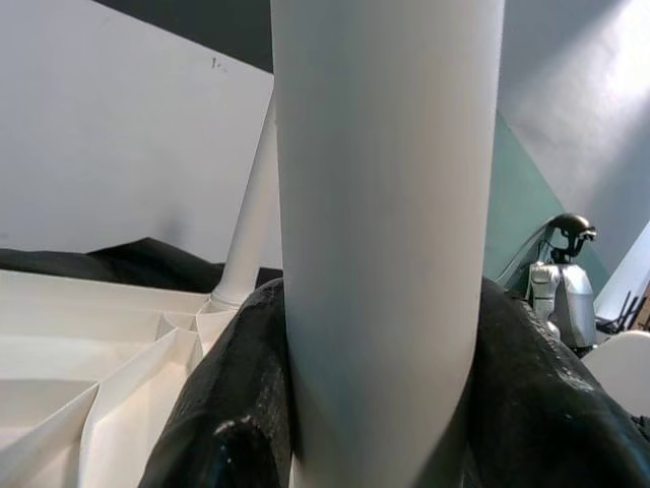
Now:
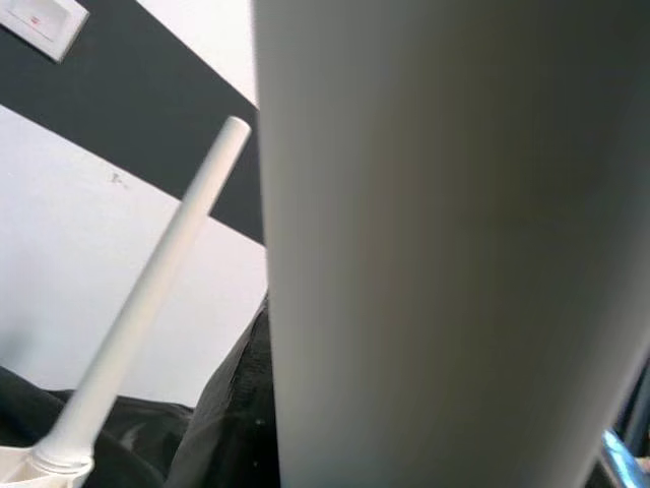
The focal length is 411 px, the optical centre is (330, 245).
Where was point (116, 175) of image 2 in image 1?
[214, 59]
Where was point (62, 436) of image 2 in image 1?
[230, 282]
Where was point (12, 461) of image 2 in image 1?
[200, 301]
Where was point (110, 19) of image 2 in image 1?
out of view
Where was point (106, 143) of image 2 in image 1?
[198, 25]
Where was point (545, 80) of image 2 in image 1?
out of view
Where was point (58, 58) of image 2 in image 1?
out of view
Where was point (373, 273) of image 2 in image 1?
out of view
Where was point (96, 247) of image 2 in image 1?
[214, 134]
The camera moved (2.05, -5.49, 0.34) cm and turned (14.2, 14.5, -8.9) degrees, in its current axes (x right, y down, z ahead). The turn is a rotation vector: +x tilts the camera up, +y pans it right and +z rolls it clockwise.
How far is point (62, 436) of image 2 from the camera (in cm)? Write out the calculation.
Match in image 1: (230, 282)
Lens distortion: small
Without the rotation = (230, 282) rotated by (-14.2, -14.5, 8.9) degrees = (86, 371)
Shift in y = 371 − 436 = -65 px
Pixels from centre = 371 − 245 = 126 px
Depth = (focal length × move down − pixels from centre × move ahead) ÷ shift = (411 × (-5.49) − 126 × 0.34) ÷ (-65) = (-2256.39 − 42.84) ÷ (-65) = -2299.23 ÷ (-65) = 35.4 cm
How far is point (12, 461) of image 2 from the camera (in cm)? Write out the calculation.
Match in image 1: (200, 301)
Lens distortion: small
Without the rotation = (200, 301) rotated by (-14.2, -14.5, 8.9) degrees = (41, 391)
Shift in y = 391 − 461 = -70 px
Pixels from centre = 391 − 245 = 146 px
Depth = (focal length × move down − pixels from centre × move ahead) ÷ shift = (411 × (-5.49) − 146 × 0.34) ÷ (-70) = (-2256.39 − 49.64) ÷ (-70) = -2306.03 ÷ (-70) = 32.9 cm
